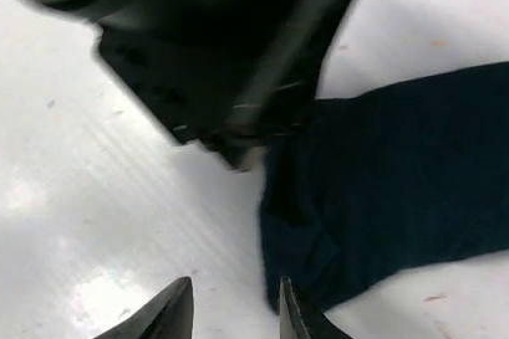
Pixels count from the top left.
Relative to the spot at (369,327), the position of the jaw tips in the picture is higher.
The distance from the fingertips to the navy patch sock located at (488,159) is 5.2 inches.
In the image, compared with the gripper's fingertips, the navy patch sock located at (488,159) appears higher.
